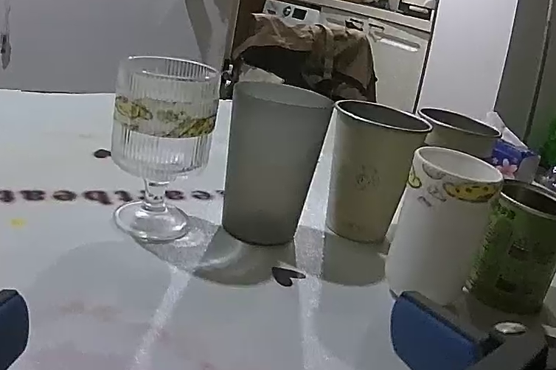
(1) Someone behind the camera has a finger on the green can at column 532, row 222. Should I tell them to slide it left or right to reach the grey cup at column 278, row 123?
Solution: Left.
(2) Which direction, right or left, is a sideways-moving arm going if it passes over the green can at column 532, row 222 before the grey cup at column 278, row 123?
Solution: Left.
